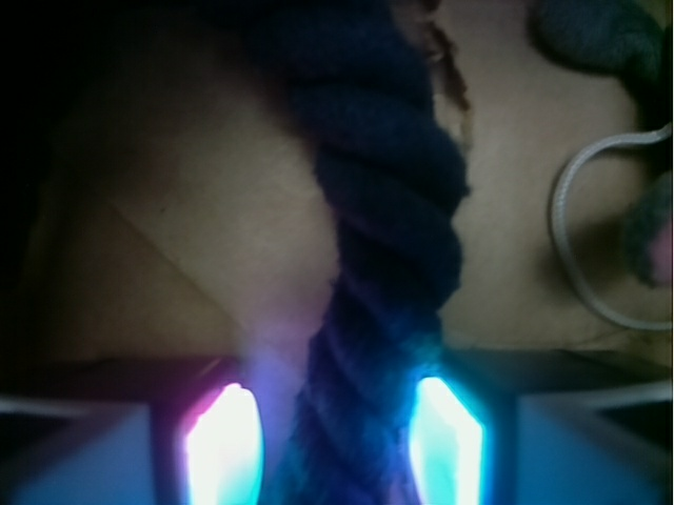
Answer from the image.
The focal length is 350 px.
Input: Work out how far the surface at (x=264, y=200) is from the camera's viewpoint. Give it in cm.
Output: 6 centimeters
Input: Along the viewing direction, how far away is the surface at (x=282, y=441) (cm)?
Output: 6 centimeters
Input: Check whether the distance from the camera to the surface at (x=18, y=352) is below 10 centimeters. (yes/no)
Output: Yes
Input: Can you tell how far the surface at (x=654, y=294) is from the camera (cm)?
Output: 6 centimeters
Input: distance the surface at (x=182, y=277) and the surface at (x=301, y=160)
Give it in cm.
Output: 3 centimeters
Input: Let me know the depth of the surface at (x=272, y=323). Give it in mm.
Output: 58 millimeters
